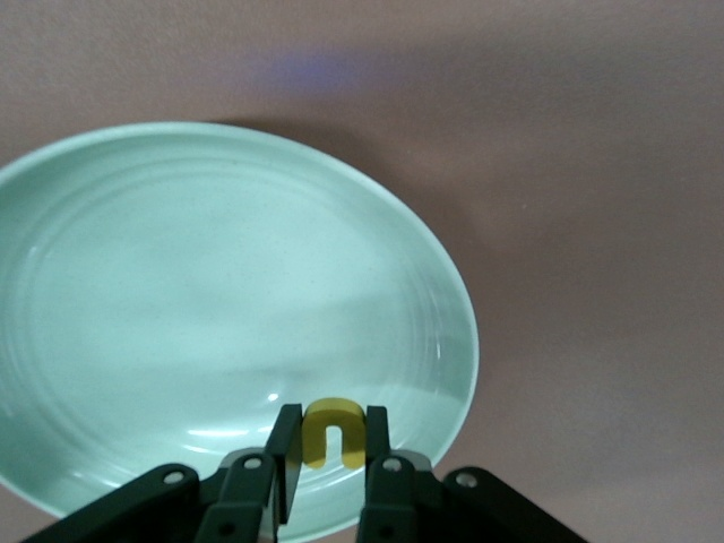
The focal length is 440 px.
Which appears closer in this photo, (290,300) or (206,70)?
(206,70)

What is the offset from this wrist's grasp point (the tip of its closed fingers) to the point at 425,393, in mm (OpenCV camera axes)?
(38, -7, 28)

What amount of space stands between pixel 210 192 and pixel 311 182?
3.6cm

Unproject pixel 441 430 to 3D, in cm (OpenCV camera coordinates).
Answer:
(3.4, 6.9, 19.1)

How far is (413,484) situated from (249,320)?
0.096 m

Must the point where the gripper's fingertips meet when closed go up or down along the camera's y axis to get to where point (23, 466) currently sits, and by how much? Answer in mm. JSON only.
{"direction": "down", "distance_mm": 20}

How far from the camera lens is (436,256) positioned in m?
0.150

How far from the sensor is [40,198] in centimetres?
13.9

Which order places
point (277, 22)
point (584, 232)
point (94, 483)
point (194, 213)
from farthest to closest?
point (94, 483) → point (584, 232) → point (194, 213) → point (277, 22)

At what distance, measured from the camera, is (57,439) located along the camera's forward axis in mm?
188

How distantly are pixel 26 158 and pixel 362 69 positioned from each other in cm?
10.2

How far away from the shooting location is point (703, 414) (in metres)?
0.233

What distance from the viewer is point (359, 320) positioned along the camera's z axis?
0.182m

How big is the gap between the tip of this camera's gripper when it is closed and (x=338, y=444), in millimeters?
35

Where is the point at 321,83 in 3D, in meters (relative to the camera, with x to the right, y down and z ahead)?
(-0.014, -0.063, 0.144)

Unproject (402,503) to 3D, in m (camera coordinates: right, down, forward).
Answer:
(0.008, 0.052, 0.098)

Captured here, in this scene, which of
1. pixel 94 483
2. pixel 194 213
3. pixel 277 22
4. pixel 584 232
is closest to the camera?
pixel 277 22

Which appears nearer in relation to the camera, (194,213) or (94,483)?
(194,213)

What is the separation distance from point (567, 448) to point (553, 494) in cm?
3.9

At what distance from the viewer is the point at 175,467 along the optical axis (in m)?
0.114

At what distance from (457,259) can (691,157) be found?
0.097 meters

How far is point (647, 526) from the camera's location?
277mm

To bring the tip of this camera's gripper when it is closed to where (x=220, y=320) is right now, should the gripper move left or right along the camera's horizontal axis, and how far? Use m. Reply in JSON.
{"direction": "left", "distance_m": 0.048}

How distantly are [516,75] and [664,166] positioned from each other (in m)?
0.072

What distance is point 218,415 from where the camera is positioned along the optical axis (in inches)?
7.85

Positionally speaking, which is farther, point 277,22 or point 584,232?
point 584,232

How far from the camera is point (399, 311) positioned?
7.01 inches
